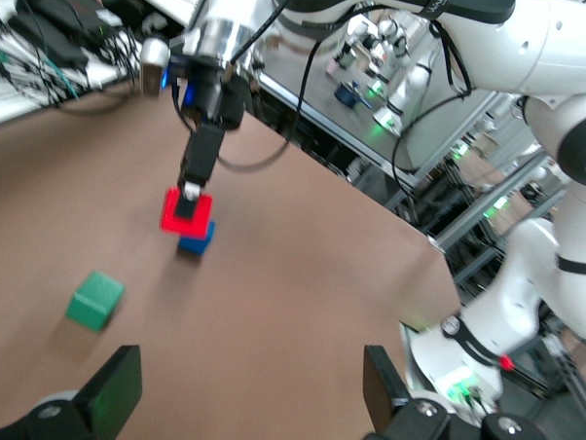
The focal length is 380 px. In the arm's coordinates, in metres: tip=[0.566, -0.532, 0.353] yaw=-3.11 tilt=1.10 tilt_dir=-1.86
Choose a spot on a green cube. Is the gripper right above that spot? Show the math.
Green cube: pixel (95, 299)
Where the gripper would land: below the picture
Error right in the picture ~ -0.071 m
Error up in the picture ~ 0.235 m
Picture right, in the arm's axes = (cos(yaw), sin(yaw)) = (cos(-3.11), sin(-3.11)) = (-1.000, -0.032)
Picture up, in the arm's axes = (-sin(yaw), cos(yaw)) = (0.032, -1.000)
Move = error right * picture right + error up * picture up = -0.071 * (-1.000, -0.032) + 0.235 * (0.032, -1.000) = (0.079, -0.233) m
New position = tip + move = (0.566, -0.532) + (0.079, -0.233) = (0.645, -0.765) m
Distance to move = sqrt(0.079**2 + (-0.233)**2) = 0.246 m
Lined up (within 0.02 m)? 0.246 >= 0.02, so no
